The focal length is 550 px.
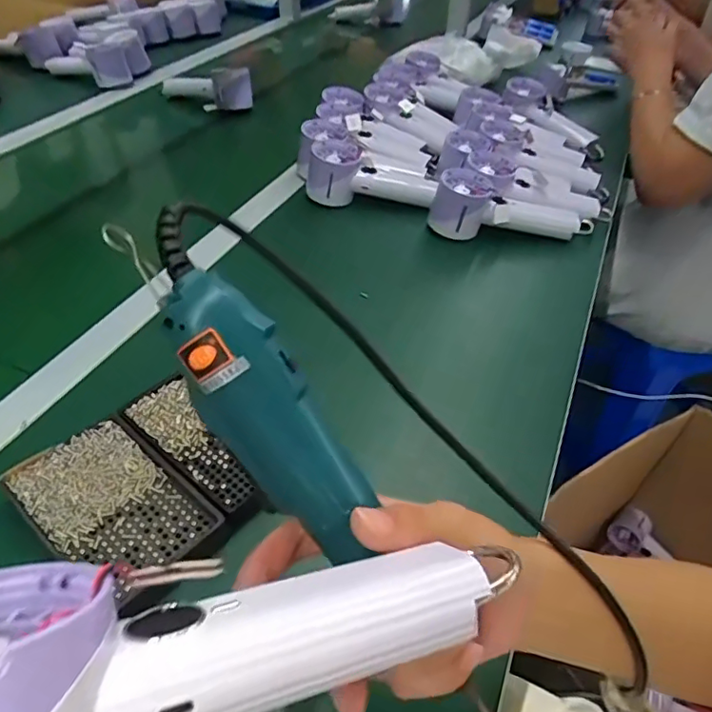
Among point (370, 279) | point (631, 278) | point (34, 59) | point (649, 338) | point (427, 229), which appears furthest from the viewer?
point (34, 59)

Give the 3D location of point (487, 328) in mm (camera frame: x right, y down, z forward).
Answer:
(183, -38, 771)

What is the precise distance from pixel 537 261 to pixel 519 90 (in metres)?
0.353

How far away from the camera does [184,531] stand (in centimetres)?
37.2

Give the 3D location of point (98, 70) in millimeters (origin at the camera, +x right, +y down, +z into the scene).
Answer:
(-442, -489, 951)

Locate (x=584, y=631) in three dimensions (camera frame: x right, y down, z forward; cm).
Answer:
(11.7, 14.0, 28.2)

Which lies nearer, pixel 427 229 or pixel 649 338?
pixel 427 229

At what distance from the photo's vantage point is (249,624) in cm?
15.6

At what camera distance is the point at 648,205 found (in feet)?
2.617

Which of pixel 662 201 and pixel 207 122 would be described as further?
pixel 207 122

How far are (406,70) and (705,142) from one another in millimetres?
448

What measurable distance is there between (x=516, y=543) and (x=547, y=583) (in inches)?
0.92

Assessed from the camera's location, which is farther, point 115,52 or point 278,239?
point 115,52

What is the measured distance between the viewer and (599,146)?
877 mm

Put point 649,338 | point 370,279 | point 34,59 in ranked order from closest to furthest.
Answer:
point 370,279 → point 649,338 → point 34,59

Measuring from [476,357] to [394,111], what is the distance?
1.242 feet

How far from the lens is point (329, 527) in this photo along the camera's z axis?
0.737 feet

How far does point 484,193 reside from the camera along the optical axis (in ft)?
2.102

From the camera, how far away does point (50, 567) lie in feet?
0.558

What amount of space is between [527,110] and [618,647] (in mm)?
775

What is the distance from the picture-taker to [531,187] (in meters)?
0.686

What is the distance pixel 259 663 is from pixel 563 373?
2.447 feet

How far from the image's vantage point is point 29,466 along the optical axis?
390mm
